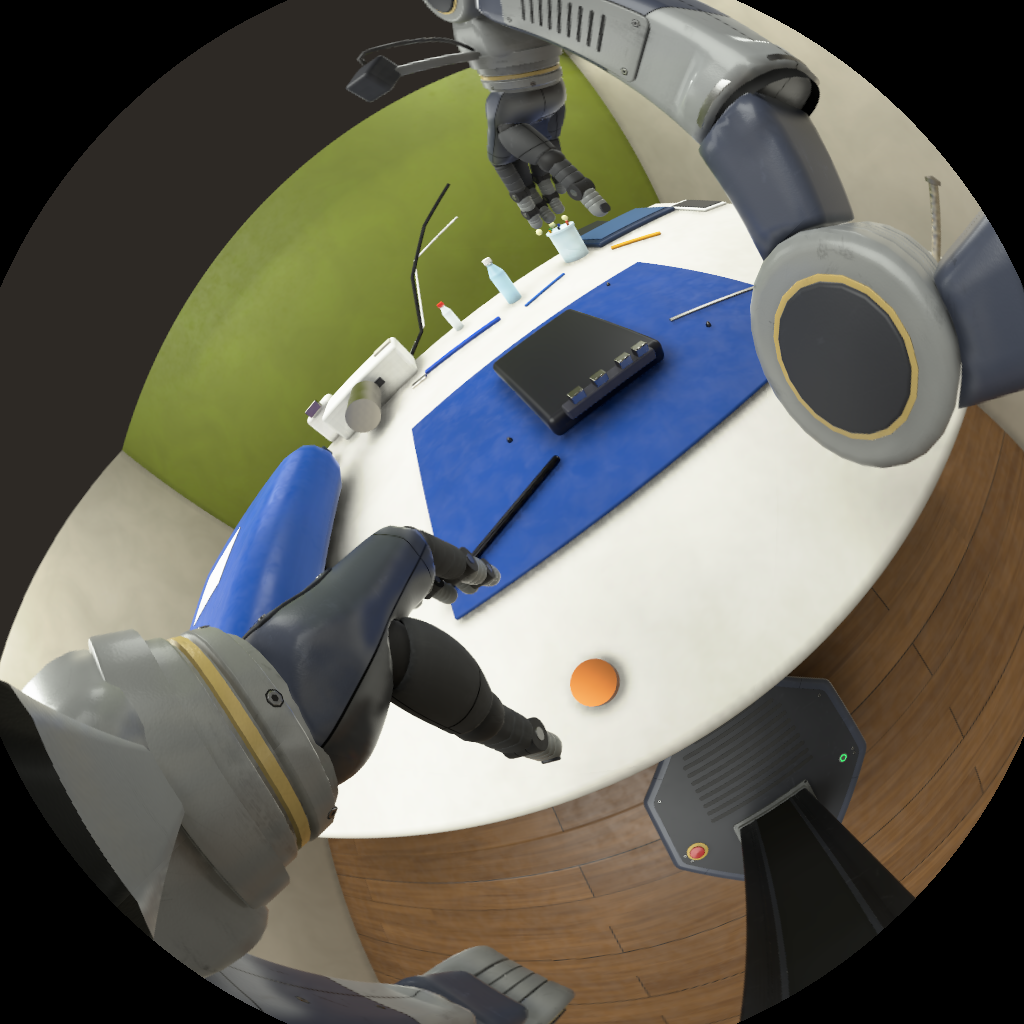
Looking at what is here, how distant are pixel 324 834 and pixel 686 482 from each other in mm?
809

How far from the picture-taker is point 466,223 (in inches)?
52.87

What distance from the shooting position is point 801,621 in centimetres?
21.1

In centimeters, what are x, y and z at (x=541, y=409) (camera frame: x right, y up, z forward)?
(4.4, 15.2, 48.2)

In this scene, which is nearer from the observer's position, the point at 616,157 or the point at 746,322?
the point at 746,322

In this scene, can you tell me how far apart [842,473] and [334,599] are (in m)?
0.435

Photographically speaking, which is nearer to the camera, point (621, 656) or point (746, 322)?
point (621, 656)

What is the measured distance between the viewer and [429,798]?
30.5cm

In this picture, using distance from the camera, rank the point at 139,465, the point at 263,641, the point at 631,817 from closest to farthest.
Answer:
the point at 263,641, the point at 631,817, the point at 139,465

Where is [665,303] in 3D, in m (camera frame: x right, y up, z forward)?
(0.299, 0.406, 0.522)

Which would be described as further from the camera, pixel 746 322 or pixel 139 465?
pixel 139 465

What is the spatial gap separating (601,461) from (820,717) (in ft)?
2.358

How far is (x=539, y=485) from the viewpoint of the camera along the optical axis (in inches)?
17.91

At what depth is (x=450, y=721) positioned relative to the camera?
0.306 ft

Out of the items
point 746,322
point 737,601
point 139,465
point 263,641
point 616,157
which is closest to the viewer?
point 263,641

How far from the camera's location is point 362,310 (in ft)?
4.890

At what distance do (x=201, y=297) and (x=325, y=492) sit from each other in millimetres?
1703

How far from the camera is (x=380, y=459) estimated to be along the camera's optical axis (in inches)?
33.76

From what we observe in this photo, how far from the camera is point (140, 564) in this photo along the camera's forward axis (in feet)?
3.609

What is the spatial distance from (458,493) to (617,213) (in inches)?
86.97

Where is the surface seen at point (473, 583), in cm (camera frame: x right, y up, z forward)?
(-2.2, -4.2, 19.2)

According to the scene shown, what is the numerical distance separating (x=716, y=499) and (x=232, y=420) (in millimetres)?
2380

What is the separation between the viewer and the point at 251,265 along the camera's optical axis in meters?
1.052
